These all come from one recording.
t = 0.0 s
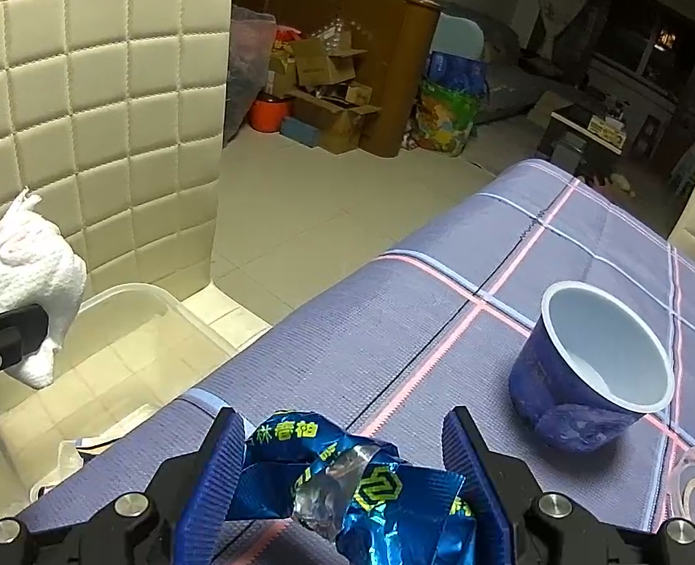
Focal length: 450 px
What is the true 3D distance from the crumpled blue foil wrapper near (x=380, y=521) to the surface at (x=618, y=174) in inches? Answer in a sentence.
Going straight from the crumpled blue foil wrapper near (x=380, y=521) to the surface at (x=618, y=174) covers 162.2 in.
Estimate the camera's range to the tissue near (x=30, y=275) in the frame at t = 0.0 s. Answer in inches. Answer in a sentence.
The distance between the camera and the tissue near (x=30, y=275) in the frame at t = 0.0 s comes out to 5.3 in.
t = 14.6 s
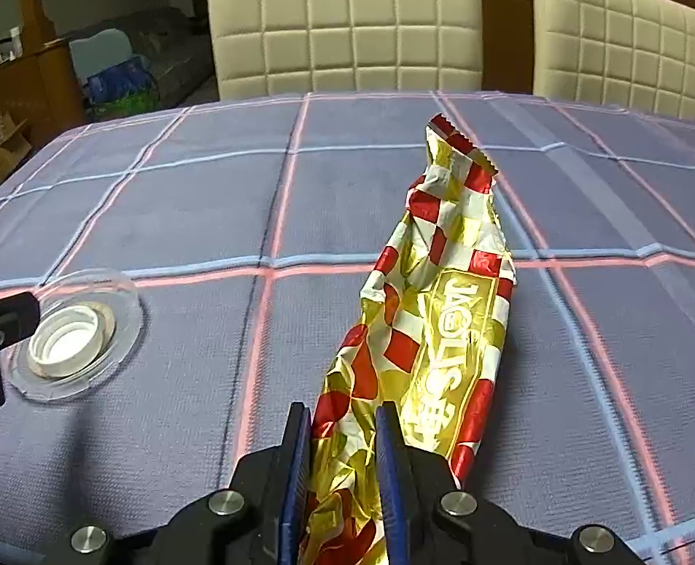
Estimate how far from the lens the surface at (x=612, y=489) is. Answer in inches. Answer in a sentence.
The picture puts the surface at (x=612, y=489) at a depth of 5.3 in.
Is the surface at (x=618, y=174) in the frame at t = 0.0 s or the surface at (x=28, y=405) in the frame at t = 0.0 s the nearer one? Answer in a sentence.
Of the surface at (x=618, y=174) in the frame at t = 0.0 s and the surface at (x=28, y=405) in the frame at t = 0.0 s, nearest the camera position is the surface at (x=28, y=405) in the frame at t = 0.0 s.
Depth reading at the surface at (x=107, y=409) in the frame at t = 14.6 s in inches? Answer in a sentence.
The camera is separated from the surface at (x=107, y=409) in the frame at t = 14.6 s by 6.7 in.
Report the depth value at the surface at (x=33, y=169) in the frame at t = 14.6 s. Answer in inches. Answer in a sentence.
The surface at (x=33, y=169) in the frame at t = 14.6 s lies at roughly 16.8 in from the camera.
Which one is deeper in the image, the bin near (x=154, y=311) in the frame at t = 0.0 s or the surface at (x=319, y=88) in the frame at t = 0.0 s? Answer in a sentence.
Comparing the surface at (x=319, y=88) in the frame at t = 0.0 s with the bin near (x=154, y=311) in the frame at t = 0.0 s, the object at greater depth is the surface at (x=319, y=88) in the frame at t = 0.0 s.
